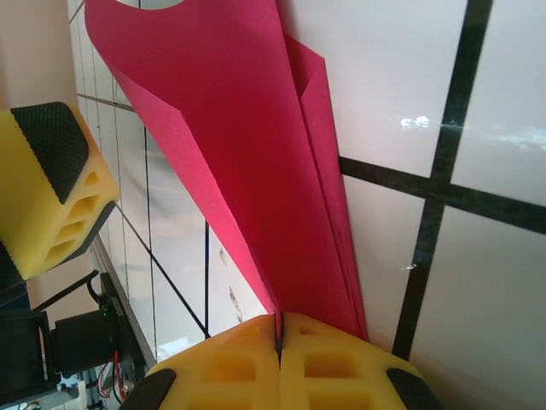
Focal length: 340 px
Where along the depth axis is the spot at pixel 263,218, counting from the camera?
The camera sees the spot at pixel 263,218 at a depth of 8.5cm.
In this photo, does the spot at pixel 231,157 lie less than 4cm from the point the shot was taken from?
nope
Range to the spot at pixel 367,313?
Measured from the camera, the spot at pixel 367,313 is 7.9cm away.
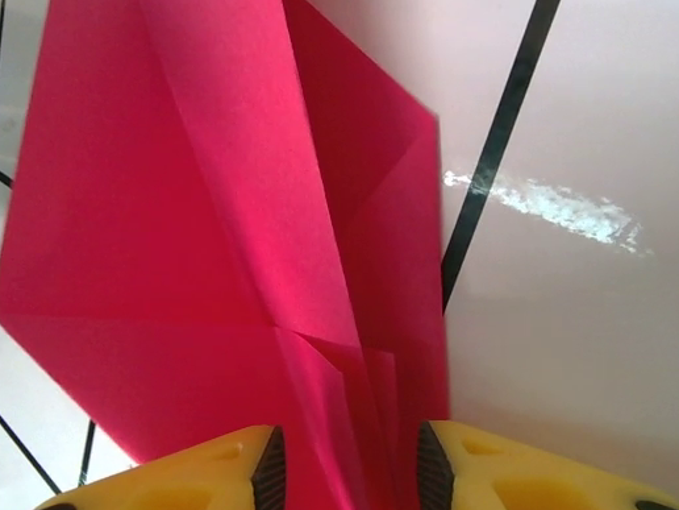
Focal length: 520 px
Where along the depth axis is the spot at pixel 263,351, counting from the camera?
The camera sees the spot at pixel 263,351 at a depth of 11.1cm.
In this photo, does the spot at pixel 171,481 lie less than 3.9cm from the point the shot was taken from?
nope
Range to the spot at pixel 603,131?
Measured from the camera, the spot at pixel 603,131 is 8.2cm away.
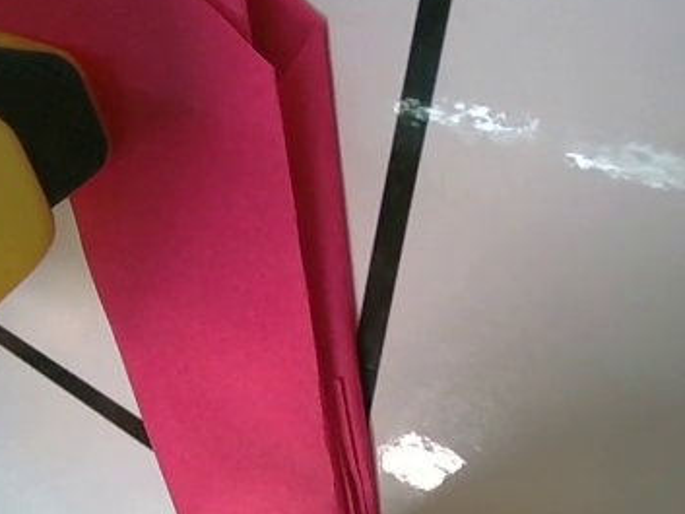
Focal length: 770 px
Where along the depth axis is the spot at pixel 156,208, counting from the camera?
The camera sees the spot at pixel 156,208 at a depth of 10.4cm.
In this photo, does the spot at pixel 618,499 lie less than 20cm from the point the shot was taken from?
yep
Range to the spot at pixel 74,431?
Measured from the camera, the spot at pixel 74,431 is 13.1cm away.
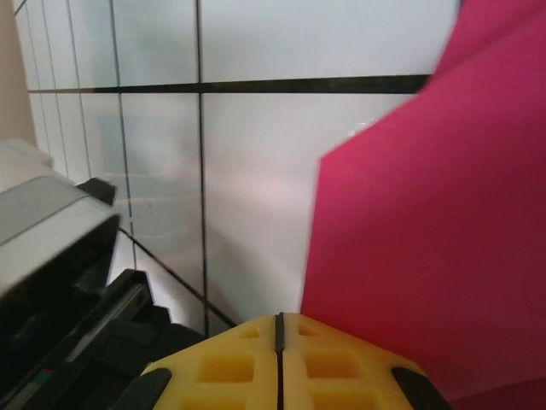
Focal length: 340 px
Where along the depth axis is the spot at pixel 336,44, counting from the camera?
The camera sees the spot at pixel 336,44 at a depth of 8.5cm.
In this photo, does the spot at pixel 66,60 lie less than 20cm from the point the shot was taken from?
nope
Range to the spot at pixel 365,301?
Measured from the camera, the spot at pixel 365,301 is 6.9cm away.
